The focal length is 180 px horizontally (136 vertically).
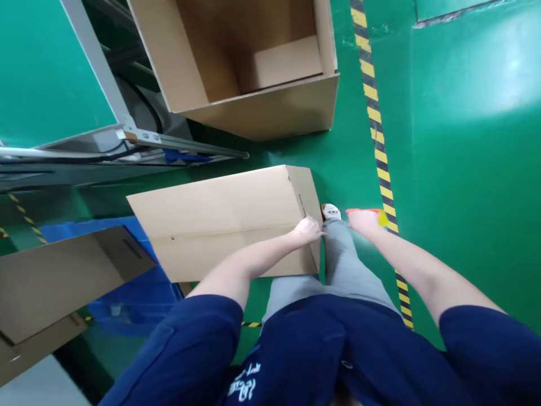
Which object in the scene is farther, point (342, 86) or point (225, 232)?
point (342, 86)

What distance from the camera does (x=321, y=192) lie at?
3.603 feet

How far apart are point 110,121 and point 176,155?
1.073ft

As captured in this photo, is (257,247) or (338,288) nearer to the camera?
(257,247)

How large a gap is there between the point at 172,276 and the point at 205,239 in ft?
0.931

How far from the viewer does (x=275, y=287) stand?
63.0cm

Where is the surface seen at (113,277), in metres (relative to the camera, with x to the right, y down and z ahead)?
(-0.997, 0.635, 1.319)

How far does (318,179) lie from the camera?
3.556 feet

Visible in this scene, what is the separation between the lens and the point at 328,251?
0.715 meters

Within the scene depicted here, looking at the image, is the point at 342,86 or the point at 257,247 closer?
the point at 257,247

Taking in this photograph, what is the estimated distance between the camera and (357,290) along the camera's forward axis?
0.479m

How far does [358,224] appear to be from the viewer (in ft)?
1.500

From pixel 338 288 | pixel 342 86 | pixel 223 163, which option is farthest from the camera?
pixel 223 163

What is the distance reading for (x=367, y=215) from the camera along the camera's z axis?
0.482 meters

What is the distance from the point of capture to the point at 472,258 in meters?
0.864

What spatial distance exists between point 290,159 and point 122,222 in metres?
1.499

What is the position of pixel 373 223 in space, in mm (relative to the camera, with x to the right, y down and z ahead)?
(270, 72, 438)

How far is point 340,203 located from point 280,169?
29.03 inches

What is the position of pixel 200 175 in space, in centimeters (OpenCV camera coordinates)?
(-50.7, -26.7, 140.9)

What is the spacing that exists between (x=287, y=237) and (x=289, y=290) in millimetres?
306

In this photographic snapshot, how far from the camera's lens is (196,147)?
2.414ft

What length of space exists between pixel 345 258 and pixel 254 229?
1.150 feet

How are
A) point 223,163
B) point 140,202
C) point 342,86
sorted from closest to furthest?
point 140,202
point 342,86
point 223,163
